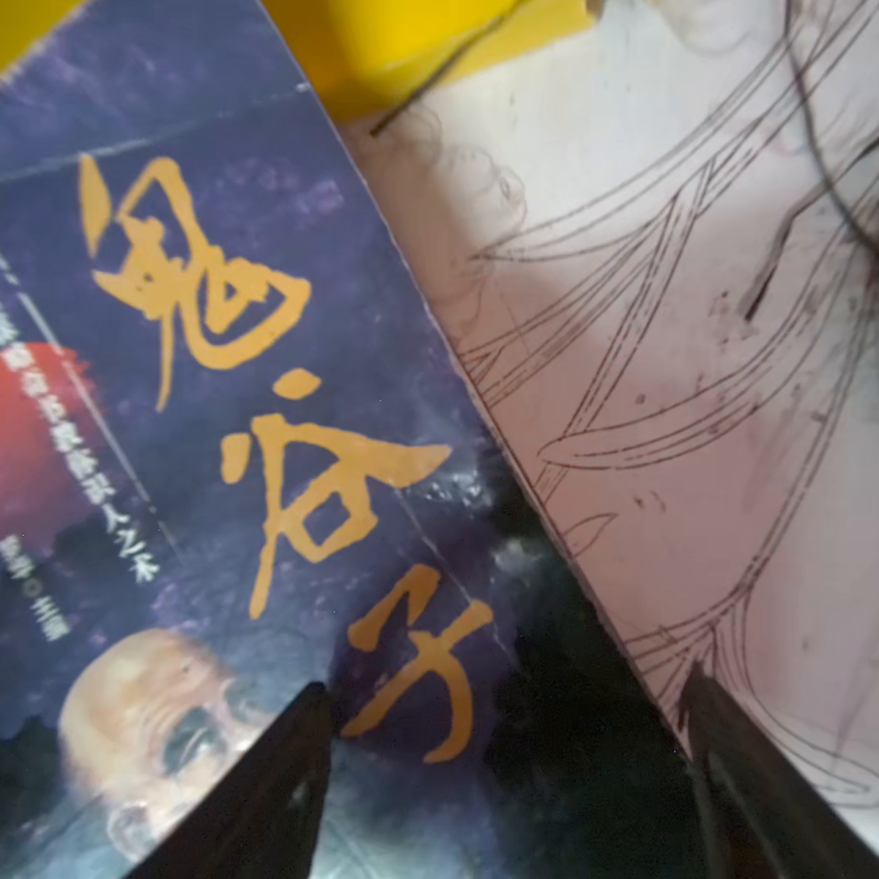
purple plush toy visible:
false
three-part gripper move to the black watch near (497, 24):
not visible
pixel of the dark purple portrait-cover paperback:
(121, 472)
